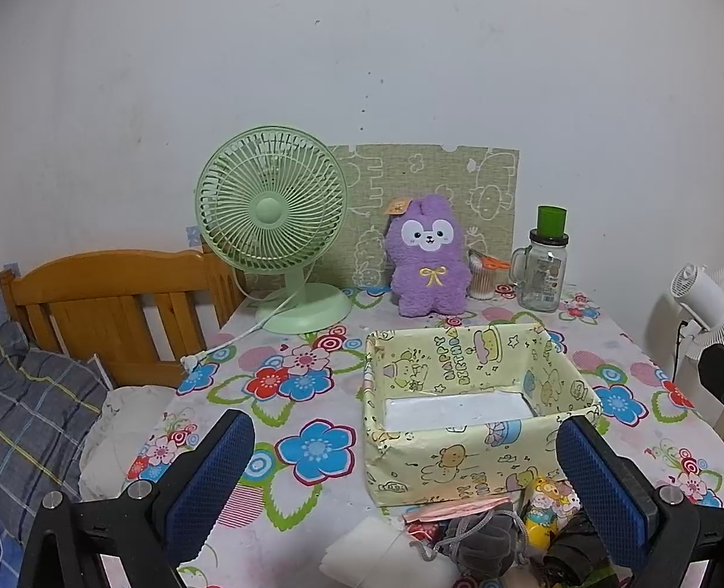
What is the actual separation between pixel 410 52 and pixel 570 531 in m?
0.72

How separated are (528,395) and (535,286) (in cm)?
27.5

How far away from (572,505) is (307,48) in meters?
0.77

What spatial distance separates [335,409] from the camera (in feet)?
1.35

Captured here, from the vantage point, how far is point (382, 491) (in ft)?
0.86

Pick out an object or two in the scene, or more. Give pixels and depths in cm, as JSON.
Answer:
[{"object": "purple plush bunny", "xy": [430, 266], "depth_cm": 59.0}, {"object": "white folded cloth", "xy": [388, 566], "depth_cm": 19.7}, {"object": "yellow cartoon toy", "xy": [542, 513], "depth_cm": 21.8}, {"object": "flowered table", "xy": [306, 445], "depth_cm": 35.5}, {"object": "green lid", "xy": [551, 222], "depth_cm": 54.1}, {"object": "green desk fan", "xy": [273, 227], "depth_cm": 46.8}]

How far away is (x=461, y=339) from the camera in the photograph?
374 mm

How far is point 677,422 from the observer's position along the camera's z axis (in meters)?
0.30

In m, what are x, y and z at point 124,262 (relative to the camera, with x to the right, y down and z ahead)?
(-0.552, -0.077, 0.705)

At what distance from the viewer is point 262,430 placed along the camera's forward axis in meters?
0.38

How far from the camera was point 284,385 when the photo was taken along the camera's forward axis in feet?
1.50

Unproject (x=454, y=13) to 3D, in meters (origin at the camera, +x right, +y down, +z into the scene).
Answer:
(0.153, -0.531, 0.512)

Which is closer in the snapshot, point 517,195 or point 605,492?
point 605,492

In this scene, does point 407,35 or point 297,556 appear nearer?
point 297,556

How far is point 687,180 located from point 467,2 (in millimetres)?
659

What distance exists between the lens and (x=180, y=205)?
0.69 metres

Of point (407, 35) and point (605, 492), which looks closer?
point (605, 492)

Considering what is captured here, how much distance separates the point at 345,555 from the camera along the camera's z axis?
0.21 meters
